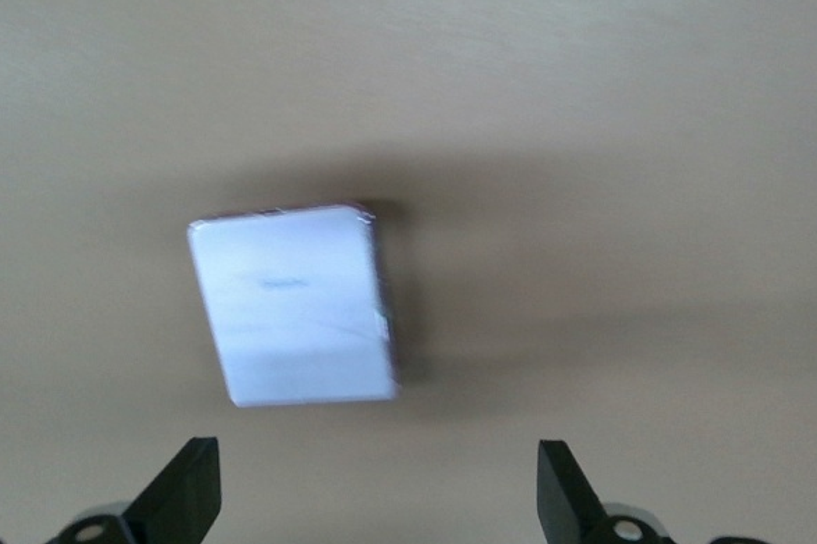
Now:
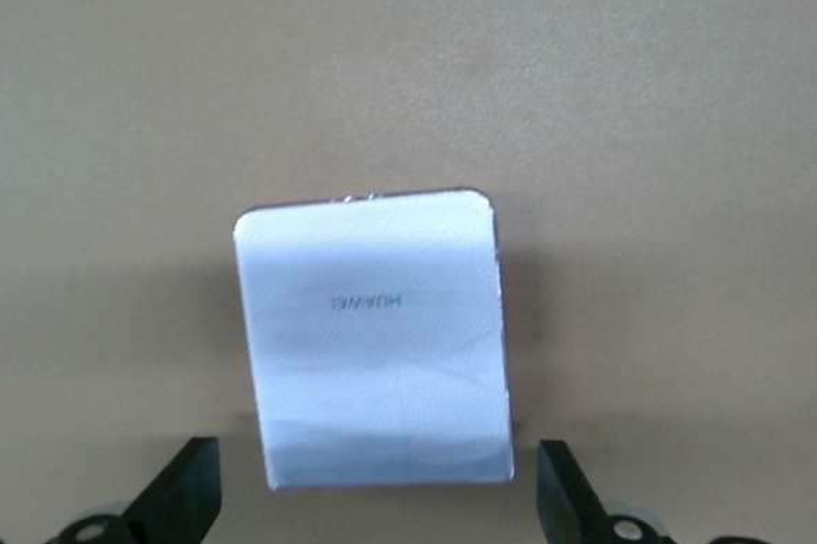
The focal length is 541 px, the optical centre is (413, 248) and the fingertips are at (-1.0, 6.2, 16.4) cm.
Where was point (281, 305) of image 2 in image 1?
[227, 286]
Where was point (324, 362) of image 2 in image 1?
[261, 324]
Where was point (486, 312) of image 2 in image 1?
[365, 290]
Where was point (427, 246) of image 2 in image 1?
[321, 247]
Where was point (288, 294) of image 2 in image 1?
[231, 279]
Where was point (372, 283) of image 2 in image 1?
[286, 271]
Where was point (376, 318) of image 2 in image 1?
[292, 295]
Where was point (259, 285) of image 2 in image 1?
[211, 273]
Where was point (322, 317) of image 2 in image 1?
[255, 295]
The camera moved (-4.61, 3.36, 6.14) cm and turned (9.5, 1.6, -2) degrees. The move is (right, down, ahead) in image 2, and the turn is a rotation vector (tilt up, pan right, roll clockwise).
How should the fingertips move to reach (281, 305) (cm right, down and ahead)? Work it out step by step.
In image 1: (227, 286)
Lens distortion: small
Corrected for the turn = (227, 286) rotated by (-9.5, -1.6, 2) degrees = (202, 372)
Parallax in x = 202 - 281 = -79 px
Pixels from centre = 202 - 413 = -211 px
Depth = (focal length * move right - pixels from centre * move ahead) / parallax = (541 * (-4.61) - (-211) * 6.14) / (-79) = (-2494.01 - (-1295.54)) / (-79) = -1198.47 / (-79) = 15.2 cm
Right of the camera = (x - centre x) * depth / focal length = (281 - 413) * 15.2 / 541 = -3.7 cm
Down from the camera = (y - centre y) * depth / focal length = (305 - 248) * 15.2 / 541 = 1.6 cm
From the fingertips = (right, down, depth) - fingertips = (-3.7, 1.6, 15.2) - (-1.0, 6.2, 16.4) = (-2.7, -4.6, -1.2) cm
If I closed now, would that point be between the fingertips? no
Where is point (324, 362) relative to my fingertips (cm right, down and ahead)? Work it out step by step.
In image 1: (261, 324)
Lens distortion: small
Corrected for the turn = (261, 324) rotated by (-9.5, -1.6, 2) degrees = (234, 414)
Parallax in x = 234 - 324 = -90 px
Pixels from centre = 234 - 413 = -179 px
Depth = (focal length * move right - pixels from centre * move ahead) / parallax = (541 * (-4.61) - (-179) * 6.14) / (-90) = (-2494.01 - (-1099.06)) / (-90) = -1394.95 / (-90) = 15.5 cm
Right of the camera = (x - centre x) * depth / focal length = (324 - 413) * 15.5 / 541 = -2.5 cm
Down from the camera = (y - centre y) * depth / focal length = (362 - 248) * 15.5 / 541 = 3.3 cm
From the fingertips = (right, down, depth) - fingertips = (-2.5, 3.3, 15.5) - (-1.0, 6.2, 16.4) = (-1.5, -2.9, -0.9) cm
If I closed now, would that point be between the fingertips? no
